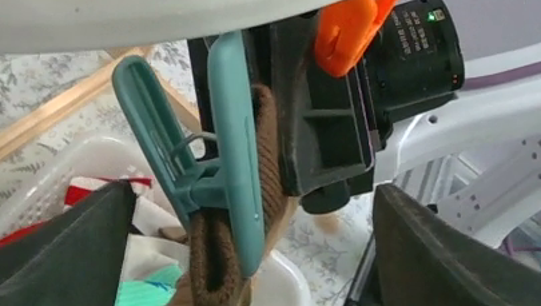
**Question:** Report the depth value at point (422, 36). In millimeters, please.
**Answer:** About 306 millimeters from the camera.

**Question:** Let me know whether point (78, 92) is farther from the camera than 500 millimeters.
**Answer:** yes

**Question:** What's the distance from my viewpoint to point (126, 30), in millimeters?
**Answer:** About 94 millimeters from the camera.

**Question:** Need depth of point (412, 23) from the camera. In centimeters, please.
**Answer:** That's 30.8 centimeters.

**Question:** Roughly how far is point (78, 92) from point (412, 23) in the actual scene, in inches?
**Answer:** That's roughly 16.7 inches.

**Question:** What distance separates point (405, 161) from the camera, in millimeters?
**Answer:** Around 386 millimeters.

